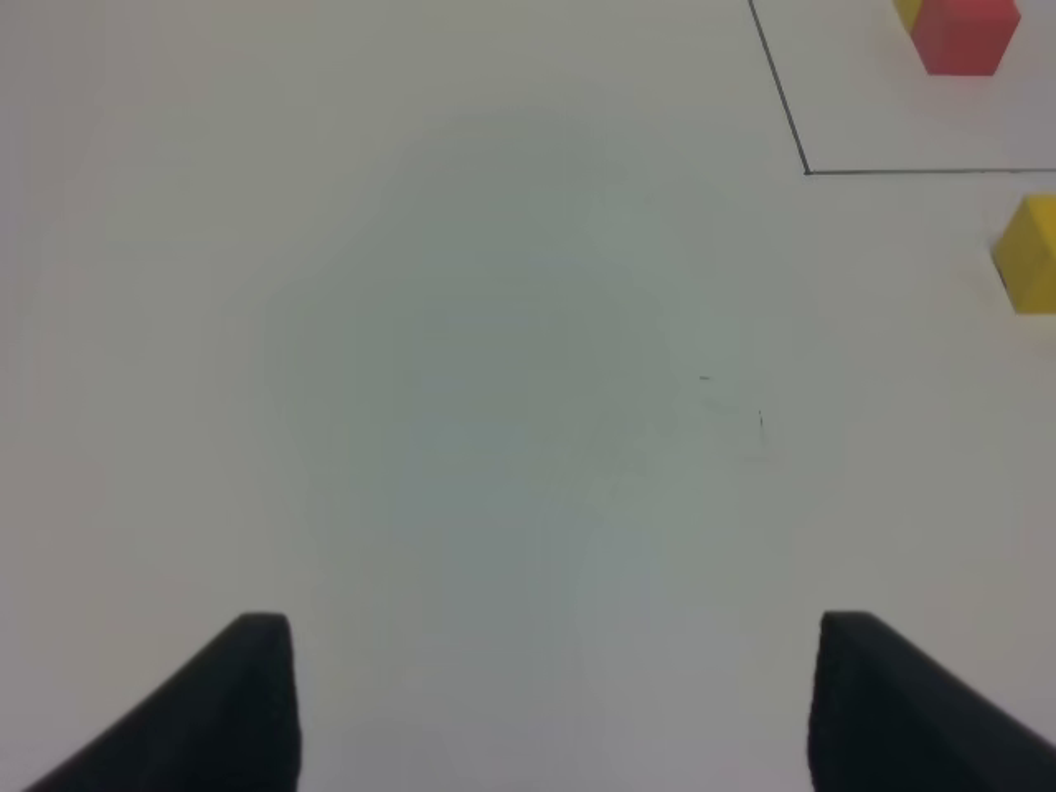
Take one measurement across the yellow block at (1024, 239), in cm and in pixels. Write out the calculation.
Actual size ≈ 5.1 cm
Opposite edges: (1024, 200), (1024, 312)
Apparent size = 312 - 200 = 112 px
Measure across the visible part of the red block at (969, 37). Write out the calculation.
Actual size ≈ 5.2 cm
Opposite edges: (913, 37), (1012, 37)
Apparent size = 1012 - 913 = 99 px
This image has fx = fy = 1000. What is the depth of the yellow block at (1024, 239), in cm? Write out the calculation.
Distance = focal length × actual size / apparent size = 1000 × 5.1 / 112 = 45.5 cm
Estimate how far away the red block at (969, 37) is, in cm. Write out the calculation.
Distance = focal length × actual size / apparent size = 1000 × 5.2 / 99 = 52.5 cm
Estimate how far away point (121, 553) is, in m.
0.374
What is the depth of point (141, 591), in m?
0.366
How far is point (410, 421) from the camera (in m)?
0.414
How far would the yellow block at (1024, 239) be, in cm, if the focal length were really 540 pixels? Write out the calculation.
Distance = focal length × actual size / apparent size = 540 × 5.1 / 112 = 24.6 cm
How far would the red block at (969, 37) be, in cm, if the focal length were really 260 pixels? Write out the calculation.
Distance = focal length × actual size / apparent size = 260 × 5.2 / 99 = 13.7 cm
